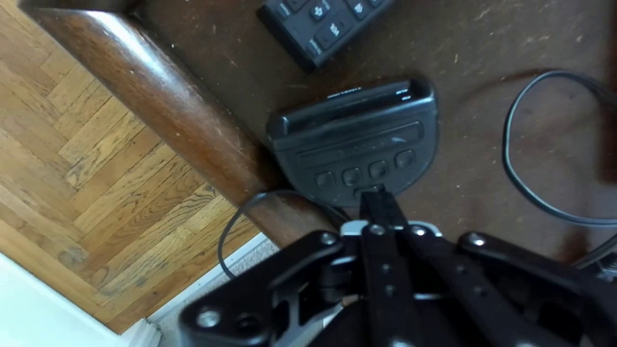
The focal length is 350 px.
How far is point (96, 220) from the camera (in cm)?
105.7
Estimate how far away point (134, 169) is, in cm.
98.3
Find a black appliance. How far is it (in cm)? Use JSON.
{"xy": [357, 140], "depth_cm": 19.2}
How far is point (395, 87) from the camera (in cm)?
19.7
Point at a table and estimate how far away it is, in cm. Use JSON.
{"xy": [188, 130], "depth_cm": 20.3}
